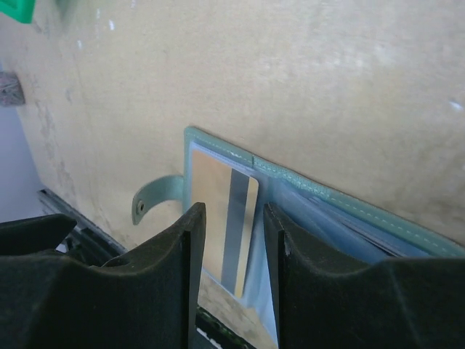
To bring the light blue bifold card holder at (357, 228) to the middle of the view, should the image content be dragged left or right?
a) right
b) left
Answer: b
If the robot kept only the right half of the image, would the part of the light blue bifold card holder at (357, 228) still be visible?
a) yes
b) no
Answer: a
